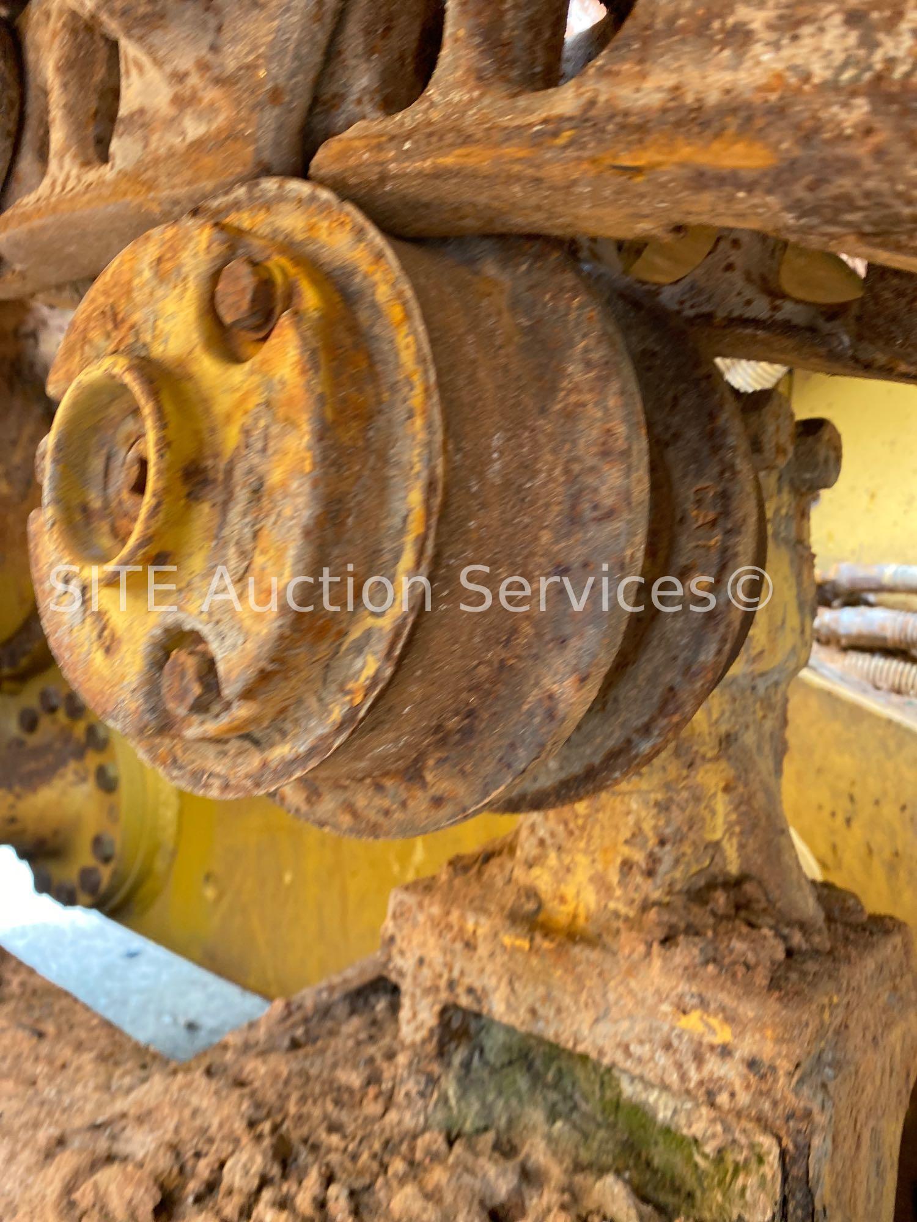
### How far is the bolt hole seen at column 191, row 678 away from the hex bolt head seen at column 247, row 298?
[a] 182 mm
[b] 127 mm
b

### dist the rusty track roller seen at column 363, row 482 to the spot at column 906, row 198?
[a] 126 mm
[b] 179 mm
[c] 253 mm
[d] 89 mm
b

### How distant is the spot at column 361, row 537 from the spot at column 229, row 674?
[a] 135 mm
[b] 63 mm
b

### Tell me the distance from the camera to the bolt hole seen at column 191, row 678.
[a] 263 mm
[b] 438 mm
b

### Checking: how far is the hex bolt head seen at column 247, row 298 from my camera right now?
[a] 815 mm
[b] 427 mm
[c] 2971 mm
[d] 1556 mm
b

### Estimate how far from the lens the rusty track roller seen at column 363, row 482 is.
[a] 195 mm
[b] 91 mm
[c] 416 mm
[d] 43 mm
c

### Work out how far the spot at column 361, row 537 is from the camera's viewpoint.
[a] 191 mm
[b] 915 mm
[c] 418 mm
c

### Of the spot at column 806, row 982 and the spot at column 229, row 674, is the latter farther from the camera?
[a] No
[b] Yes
a

